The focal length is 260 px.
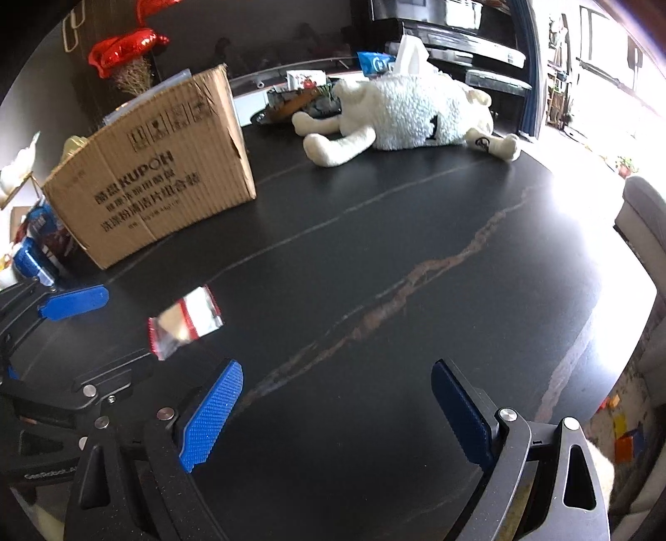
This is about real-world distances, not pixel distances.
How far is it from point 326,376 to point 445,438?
81mm

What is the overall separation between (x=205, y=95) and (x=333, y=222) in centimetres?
16.8

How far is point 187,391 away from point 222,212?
193 millimetres

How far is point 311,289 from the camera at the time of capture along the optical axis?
18.5 centimetres

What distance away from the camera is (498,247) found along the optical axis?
19.3 cm

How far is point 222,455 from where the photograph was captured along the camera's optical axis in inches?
4.71

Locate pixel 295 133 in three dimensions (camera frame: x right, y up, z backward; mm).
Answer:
(-70, 259, -375)

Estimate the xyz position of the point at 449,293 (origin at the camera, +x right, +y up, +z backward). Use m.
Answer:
(0.081, -0.005, -0.172)

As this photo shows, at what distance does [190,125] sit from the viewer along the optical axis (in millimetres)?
165

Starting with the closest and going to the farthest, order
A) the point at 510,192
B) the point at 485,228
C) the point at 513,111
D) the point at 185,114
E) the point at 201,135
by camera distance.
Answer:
the point at 185,114, the point at 201,135, the point at 485,228, the point at 510,192, the point at 513,111

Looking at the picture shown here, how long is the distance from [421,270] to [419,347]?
0.205ft

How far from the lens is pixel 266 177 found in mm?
289

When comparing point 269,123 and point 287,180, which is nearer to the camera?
point 287,180

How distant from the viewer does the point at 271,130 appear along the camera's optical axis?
0.403m

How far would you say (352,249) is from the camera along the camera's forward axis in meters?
0.204

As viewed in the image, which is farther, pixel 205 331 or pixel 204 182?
pixel 204 182

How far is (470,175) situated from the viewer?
0.263 metres

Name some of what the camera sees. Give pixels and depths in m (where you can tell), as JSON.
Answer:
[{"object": "packet", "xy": [185, 323], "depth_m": 0.171}, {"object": "white plush sheep", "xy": [400, 117], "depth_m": 0.258}, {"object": "cardboard box", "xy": [154, 183], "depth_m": 0.191}, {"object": "chair", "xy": [645, 217]}, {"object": "tissue box", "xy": [410, 54]}]
